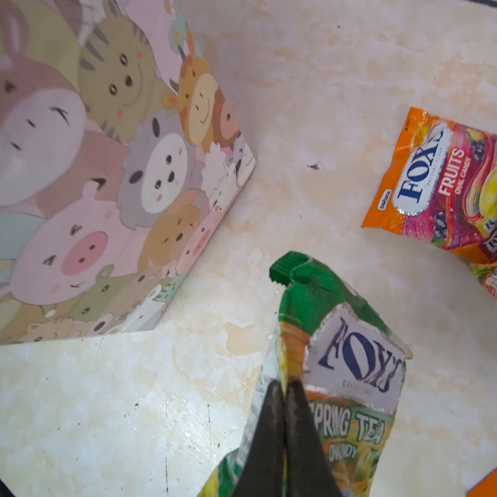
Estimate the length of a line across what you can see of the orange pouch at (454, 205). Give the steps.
True size ≈ 11.5 cm
Opposite edges: (441, 247), (479, 131)
Size in the image = sqrt((479 - 441)^2 + (247 - 131)^2) = 122 px
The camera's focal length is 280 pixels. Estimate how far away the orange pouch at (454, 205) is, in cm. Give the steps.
Distance from the camera = focal length * true size / size in the image = 280 * 11.5 / 122 = 26.4 cm
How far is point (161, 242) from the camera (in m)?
0.217
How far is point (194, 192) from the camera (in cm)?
22.9
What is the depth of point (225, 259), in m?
0.305
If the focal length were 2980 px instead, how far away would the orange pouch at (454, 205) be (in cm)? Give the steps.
Distance from the camera = focal length * true size / size in the image = 2980 * 11.5 / 122 = 280.9 cm
